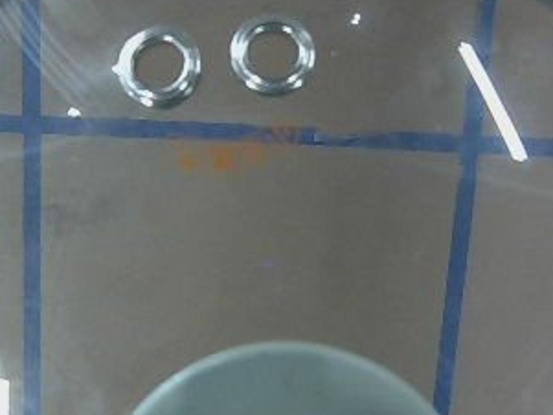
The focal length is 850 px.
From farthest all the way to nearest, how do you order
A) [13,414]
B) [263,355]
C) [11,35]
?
[13,414], [11,35], [263,355]

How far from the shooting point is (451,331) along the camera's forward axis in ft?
1.565

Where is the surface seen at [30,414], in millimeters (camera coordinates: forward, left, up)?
(449, 131, -110)

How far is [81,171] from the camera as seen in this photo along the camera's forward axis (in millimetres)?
445

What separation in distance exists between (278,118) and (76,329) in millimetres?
155

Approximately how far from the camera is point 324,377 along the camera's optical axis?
0.155 metres

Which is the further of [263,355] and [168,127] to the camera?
[168,127]

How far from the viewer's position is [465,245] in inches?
18.27

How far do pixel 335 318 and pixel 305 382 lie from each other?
33.0 centimetres

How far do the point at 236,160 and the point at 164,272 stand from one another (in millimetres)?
74

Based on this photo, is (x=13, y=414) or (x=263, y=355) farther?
(x=13, y=414)

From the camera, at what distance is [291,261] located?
46.7 centimetres

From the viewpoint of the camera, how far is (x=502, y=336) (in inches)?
18.21

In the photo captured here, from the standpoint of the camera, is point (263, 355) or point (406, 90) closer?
point (263, 355)

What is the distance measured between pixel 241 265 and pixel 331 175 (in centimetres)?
6.9

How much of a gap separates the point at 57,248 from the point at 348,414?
0.316 metres

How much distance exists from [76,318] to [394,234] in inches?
6.95

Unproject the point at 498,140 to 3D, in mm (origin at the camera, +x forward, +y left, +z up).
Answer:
(440, -113, 34)

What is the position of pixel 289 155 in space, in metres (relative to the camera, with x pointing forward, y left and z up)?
(0.448, -0.007, 0.028)

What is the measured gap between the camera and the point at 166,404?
0.156m

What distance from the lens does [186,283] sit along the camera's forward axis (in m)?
0.462

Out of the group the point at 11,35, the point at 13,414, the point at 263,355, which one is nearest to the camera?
the point at 263,355

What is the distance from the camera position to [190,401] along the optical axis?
15.3cm
